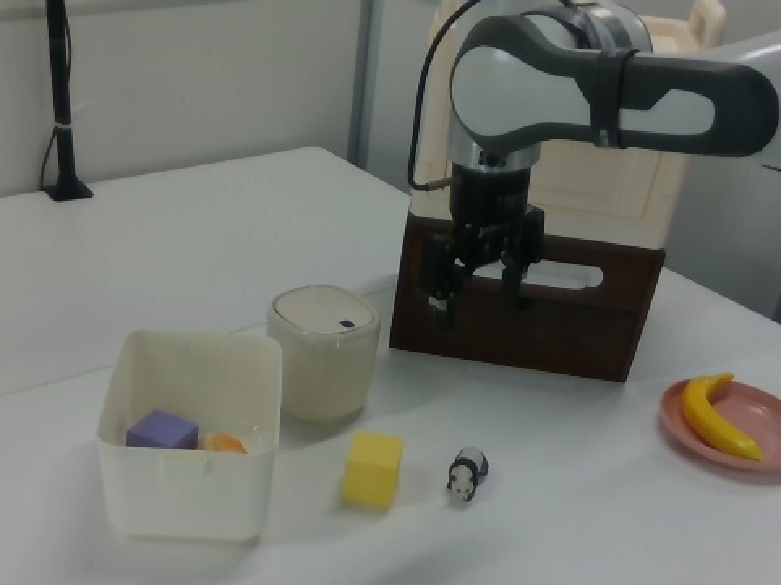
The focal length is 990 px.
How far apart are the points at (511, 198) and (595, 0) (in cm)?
18.8
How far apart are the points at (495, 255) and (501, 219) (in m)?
0.060
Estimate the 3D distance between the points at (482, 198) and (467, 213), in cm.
2.1
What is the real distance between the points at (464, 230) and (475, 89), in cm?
20.9
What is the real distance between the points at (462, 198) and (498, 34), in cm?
21.2
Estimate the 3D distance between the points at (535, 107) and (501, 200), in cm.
19.3
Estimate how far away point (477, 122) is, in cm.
75.6
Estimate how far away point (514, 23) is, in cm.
72.7
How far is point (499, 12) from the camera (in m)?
0.818
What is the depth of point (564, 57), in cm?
70.2
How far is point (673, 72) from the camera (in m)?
0.650
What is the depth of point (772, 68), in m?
0.623
